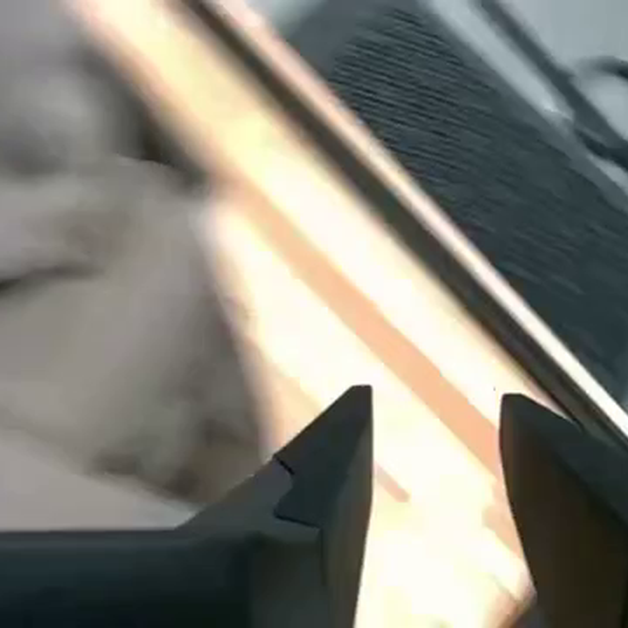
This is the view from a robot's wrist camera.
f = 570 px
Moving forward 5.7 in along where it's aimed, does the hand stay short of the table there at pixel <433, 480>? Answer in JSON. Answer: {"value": true}
